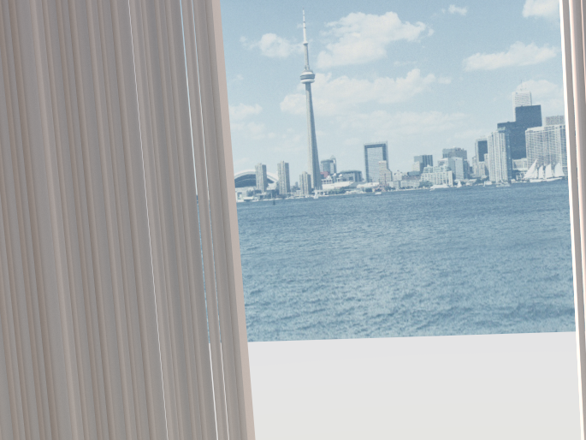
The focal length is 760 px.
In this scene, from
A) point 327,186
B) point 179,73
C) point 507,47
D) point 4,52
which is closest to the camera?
point 4,52

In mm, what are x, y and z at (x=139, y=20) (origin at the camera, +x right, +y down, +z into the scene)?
(-341, -443, 1717)

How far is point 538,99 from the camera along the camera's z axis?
2933 cm

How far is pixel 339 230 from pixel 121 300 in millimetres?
29786

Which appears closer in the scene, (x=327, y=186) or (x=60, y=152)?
(x=60, y=152)

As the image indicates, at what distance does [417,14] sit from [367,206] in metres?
7.83

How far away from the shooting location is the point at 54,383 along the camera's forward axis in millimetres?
1649

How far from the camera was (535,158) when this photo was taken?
2946cm

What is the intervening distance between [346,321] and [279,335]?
9.76 ft

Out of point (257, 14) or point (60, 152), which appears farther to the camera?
point (257, 14)

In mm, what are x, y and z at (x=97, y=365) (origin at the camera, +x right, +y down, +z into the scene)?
(-434, 321, 1677)

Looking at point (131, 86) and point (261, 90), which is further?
point (261, 90)

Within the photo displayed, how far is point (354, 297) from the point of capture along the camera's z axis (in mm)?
31357

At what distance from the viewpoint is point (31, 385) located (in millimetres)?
1650

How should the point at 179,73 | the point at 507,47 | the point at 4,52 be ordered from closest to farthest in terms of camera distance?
the point at 4,52 → the point at 179,73 → the point at 507,47

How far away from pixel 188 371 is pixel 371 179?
2952 centimetres

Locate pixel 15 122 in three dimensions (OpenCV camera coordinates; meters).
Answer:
(-0.59, -0.21, 1.63)

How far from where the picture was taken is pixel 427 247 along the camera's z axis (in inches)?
1204

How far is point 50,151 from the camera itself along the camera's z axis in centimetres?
164

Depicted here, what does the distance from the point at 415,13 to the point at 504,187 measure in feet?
25.3

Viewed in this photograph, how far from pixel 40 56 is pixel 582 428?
1684 mm

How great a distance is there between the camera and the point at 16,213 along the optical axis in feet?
5.42

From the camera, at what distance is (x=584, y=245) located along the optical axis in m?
2.06
